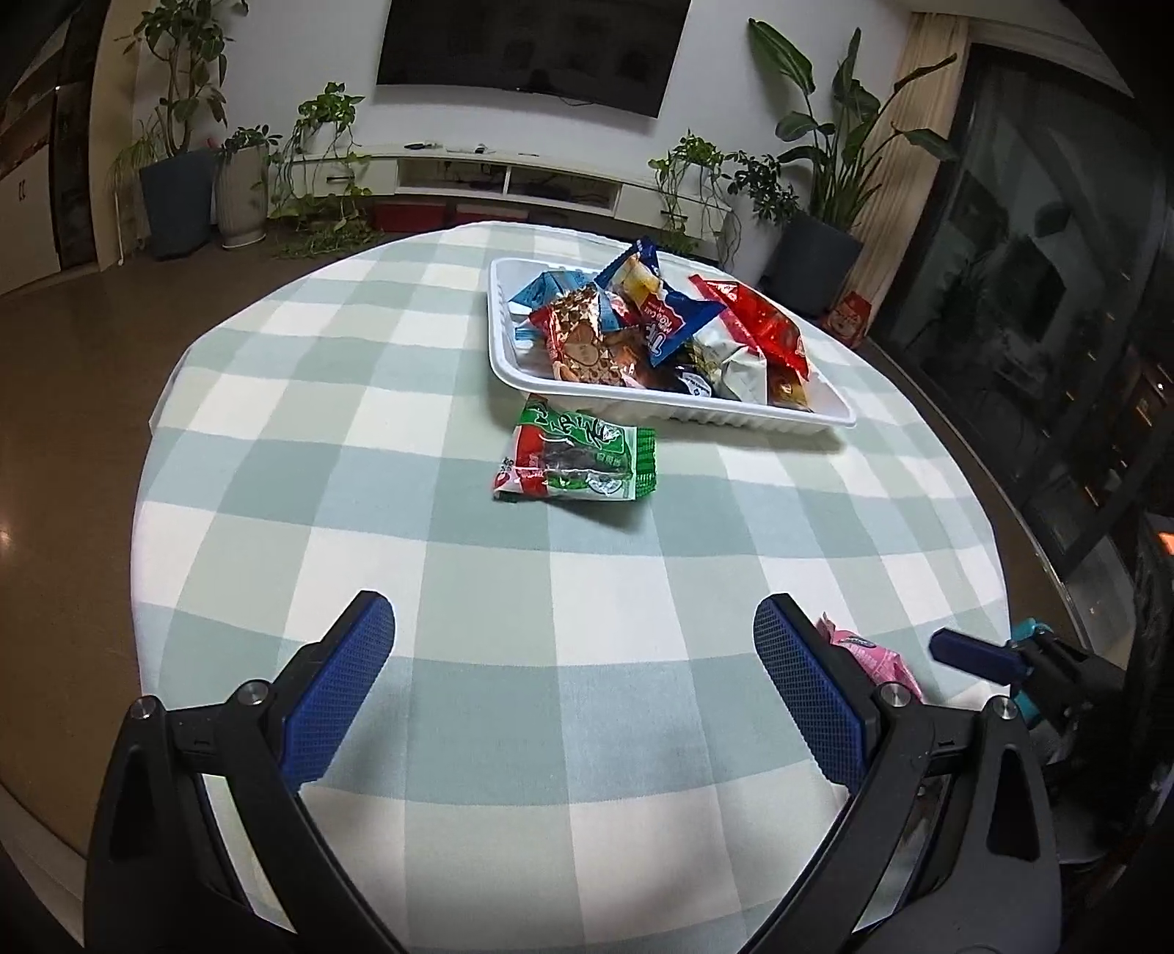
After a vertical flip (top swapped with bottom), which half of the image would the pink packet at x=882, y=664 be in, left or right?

right

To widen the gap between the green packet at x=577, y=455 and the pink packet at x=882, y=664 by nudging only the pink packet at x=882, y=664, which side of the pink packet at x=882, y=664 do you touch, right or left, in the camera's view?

left

